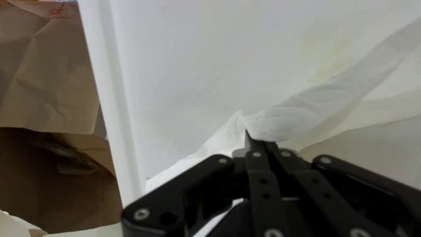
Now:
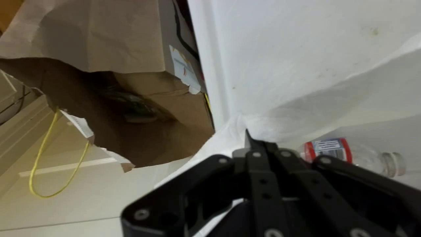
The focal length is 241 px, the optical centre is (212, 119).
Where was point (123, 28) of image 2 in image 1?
[59, 79]
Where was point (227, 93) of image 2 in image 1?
[141, 182]
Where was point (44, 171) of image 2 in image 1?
out of view
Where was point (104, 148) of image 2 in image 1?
[7, 212]
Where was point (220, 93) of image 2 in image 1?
[133, 181]
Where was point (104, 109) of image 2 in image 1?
[28, 157]
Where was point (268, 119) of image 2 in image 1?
moved
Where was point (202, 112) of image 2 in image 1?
hidden
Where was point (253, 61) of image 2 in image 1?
[170, 153]
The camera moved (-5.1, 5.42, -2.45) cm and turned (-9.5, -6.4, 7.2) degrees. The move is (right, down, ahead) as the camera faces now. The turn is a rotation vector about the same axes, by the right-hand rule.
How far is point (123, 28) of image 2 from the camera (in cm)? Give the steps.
Same point in image 1: (59, 79)
Lens distortion: small
Without the rotation = (59, 79) rotated by (9.5, 6.4, -7.2) degrees = (84, 58)
Disparity in x = 84 - 123 = -39 px
Pixels from centre = 84 - 212 = -128 px
Depth = (focal length * move right - pixels from centre * move ahead) / disparity = (241 * (-5.1) - (-128) * (-2.45)) / (-39) = (-1229.1 - 313.6) / (-39) = -1542.7 / (-39) = 39.6 cm
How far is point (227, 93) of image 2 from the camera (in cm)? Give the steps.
Same point in image 1: (141, 182)
Lens distortion: small
Without the rotation = (141, 182) rotated by (9.5, 6.4, -7.2) degrees = (177, 146)
Disparity in y = 146 - 93 = 53 px
Pixels from centre = 146 - 119 = 27 px
Depth = (focal length * move down - pixels from centre * move ahead) / disparity = (241 * 5.42 - 27 * (-2.45)) / 53 = (1306.22 - (-66.15)) / 53 = 1372.37 / 53 = 25.9 cm
